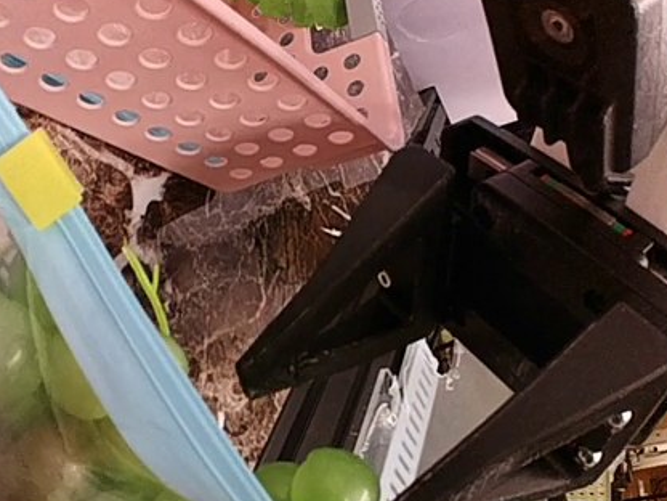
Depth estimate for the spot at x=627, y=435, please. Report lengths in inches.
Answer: 4.7
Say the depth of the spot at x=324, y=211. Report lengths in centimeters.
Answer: 31.9
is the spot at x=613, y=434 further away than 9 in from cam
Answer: No
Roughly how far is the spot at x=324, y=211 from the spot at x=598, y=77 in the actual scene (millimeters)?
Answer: 233
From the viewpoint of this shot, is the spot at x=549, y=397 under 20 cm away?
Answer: Yes
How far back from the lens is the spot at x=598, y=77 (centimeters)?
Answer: 9.4
